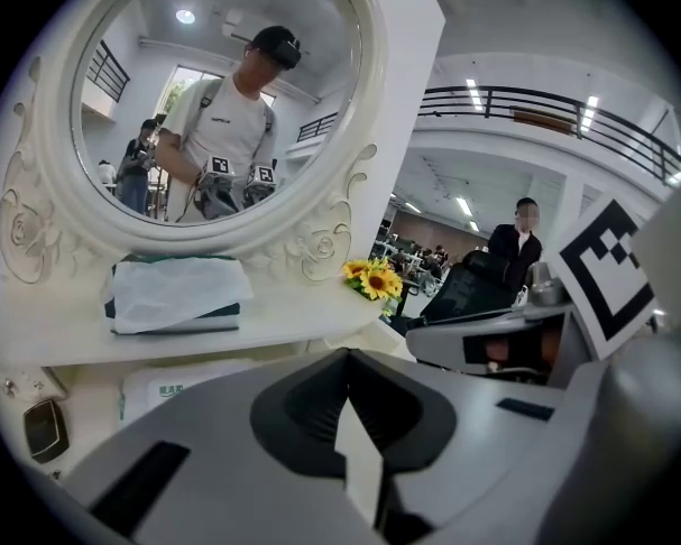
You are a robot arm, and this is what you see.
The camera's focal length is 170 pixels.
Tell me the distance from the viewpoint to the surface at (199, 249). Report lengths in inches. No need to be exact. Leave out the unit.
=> 7
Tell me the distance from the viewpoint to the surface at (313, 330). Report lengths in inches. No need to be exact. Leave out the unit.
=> 10
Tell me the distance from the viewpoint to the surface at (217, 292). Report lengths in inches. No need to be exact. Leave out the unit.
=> 7
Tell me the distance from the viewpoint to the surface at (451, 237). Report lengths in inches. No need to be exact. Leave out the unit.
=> 166
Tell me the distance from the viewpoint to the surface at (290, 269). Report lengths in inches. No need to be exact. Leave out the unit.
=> 12
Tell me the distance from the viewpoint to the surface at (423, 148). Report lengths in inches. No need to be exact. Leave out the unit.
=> 80
